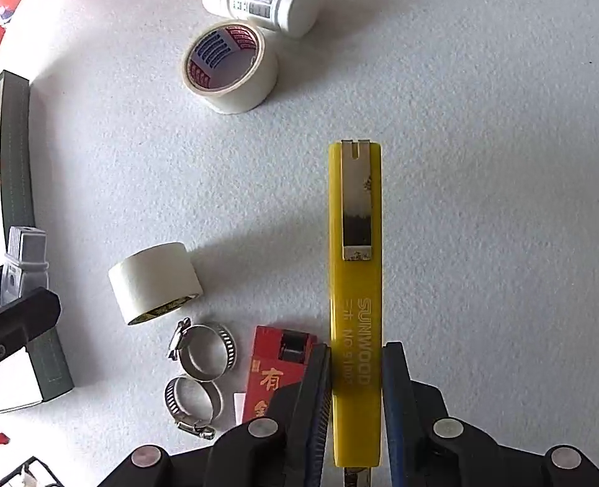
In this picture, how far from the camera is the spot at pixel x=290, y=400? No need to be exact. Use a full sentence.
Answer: The range from the camera to the spot at pixel x=290, y=400 is 9 cm.
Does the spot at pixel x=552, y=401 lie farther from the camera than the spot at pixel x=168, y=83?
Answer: No.
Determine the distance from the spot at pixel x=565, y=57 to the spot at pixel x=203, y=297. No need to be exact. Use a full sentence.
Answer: The spot at pixel x=203, y=297 lies at a distance from the spot at pixel x=565, y=57 of about 27 cm.
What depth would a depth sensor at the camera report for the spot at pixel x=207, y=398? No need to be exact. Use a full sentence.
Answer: The spot at pixel x=207, y=398 lies at roughly 22 cm from the camera.
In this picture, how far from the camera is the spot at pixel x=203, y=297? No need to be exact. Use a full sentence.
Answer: The spot at pixel x=203, y=297 appears at a camera distance of 22 cm.
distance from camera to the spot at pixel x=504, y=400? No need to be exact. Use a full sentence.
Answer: The depth of the spot at pixel x=504, y=400 is 18 cm.
